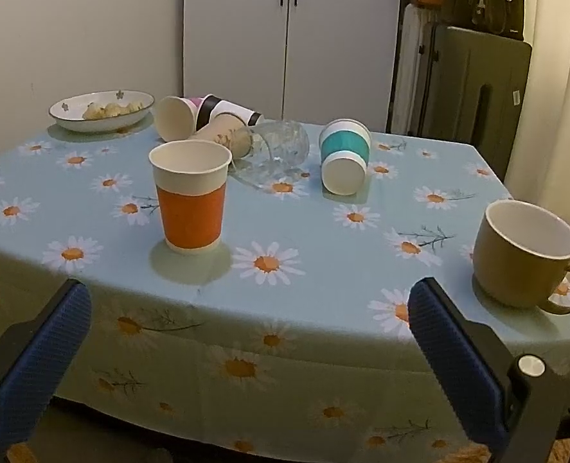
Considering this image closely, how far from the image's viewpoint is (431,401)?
317mm

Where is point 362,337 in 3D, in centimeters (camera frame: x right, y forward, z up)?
(6.0, 29.4, -8.2)

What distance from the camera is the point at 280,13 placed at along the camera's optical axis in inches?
61.58

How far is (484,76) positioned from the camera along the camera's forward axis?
44.36 inches

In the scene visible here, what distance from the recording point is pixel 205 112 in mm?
566

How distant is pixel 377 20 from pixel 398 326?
160.9 cm

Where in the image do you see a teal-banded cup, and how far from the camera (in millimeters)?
(344, 157), 455 millimeters

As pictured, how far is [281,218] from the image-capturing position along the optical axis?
428 millimetres

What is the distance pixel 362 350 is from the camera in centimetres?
29.6

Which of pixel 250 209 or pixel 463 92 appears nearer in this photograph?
pixel 250 209

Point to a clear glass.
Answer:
[281,151]

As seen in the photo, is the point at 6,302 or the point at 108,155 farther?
the point at 108,155

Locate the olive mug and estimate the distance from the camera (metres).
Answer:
(525, 253), 0.274 metres

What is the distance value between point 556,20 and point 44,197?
1429 millimetres

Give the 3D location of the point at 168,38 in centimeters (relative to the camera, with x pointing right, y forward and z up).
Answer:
(-53.2, 160.2, 87.9)

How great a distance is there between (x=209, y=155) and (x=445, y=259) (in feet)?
0.836

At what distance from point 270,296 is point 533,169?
124.2 cm

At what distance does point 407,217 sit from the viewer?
44.7 centimetres

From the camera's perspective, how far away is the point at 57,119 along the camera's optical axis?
1.873 ft
